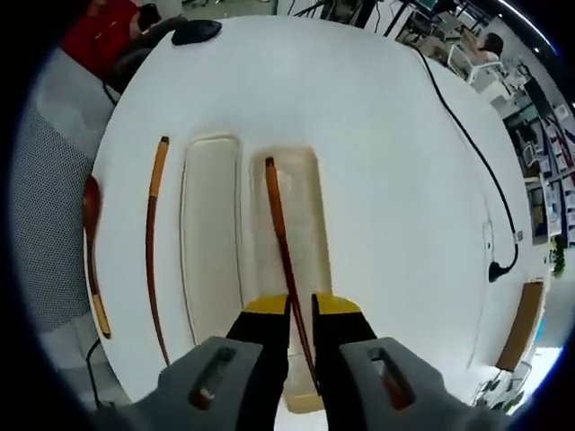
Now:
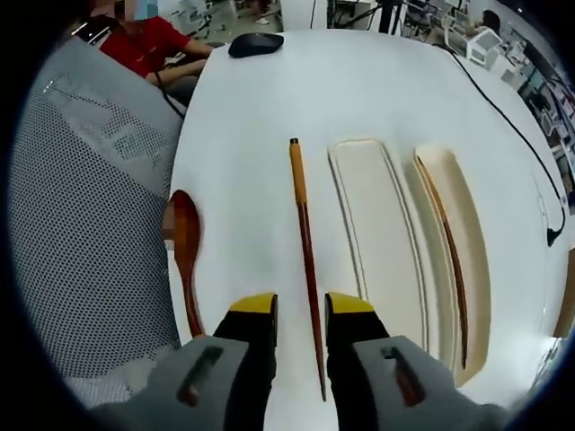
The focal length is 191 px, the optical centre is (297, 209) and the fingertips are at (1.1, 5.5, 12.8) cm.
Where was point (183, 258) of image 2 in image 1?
[87, 231]
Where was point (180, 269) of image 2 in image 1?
[84, 240]
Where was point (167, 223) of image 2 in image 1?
[81, 201]
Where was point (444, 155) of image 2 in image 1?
[308, 158]
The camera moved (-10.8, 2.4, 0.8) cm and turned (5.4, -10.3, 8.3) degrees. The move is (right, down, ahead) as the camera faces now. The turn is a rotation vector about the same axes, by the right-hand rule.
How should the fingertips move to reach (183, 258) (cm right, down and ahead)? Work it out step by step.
Same point in image 1: (87, 231)
Lens distortion: too large to triangulate
Depth ≈ 13.5 cm
Right of the camera ≈ -9.6 cm
Down from the camera ≈ 4.1 cm
Offset = (right, down, depth) − fingertips = (-9.6, 4.1, 13.5) − (1.1, 5.5, 12.8) = (-10.7, -1.4, 0.7) cm
Would the fingertips close on that exact spot? no
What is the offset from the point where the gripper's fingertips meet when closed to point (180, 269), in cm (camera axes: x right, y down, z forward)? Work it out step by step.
Same point in image 1: (84, 240)
Lens distortion: too large to triangulate
Depth ≈ 13.3 cm
Right of the camera ≈ -10.0 cm
Down from the camera ≈ 5.1 cm
Offset = (right, down, depth) − fingertips = (-10.0, 5.1, 13.3) − (1.1, 5.5, 12.8) = (-11.1, -0.4, 0.5) cm
Would the fingertips close on that exact spot? no
